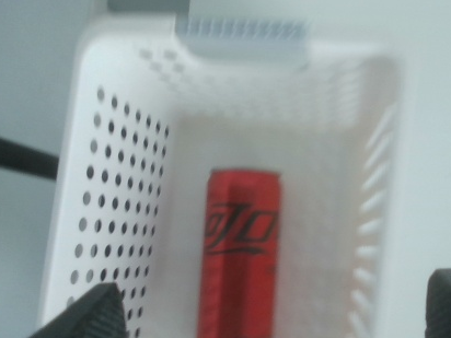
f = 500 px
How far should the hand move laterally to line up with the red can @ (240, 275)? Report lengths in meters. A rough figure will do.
0.02 left
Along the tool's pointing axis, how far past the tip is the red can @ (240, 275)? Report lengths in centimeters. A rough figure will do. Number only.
17
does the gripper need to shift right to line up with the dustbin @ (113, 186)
No.
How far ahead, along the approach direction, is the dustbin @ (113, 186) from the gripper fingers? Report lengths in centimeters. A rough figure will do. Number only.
18
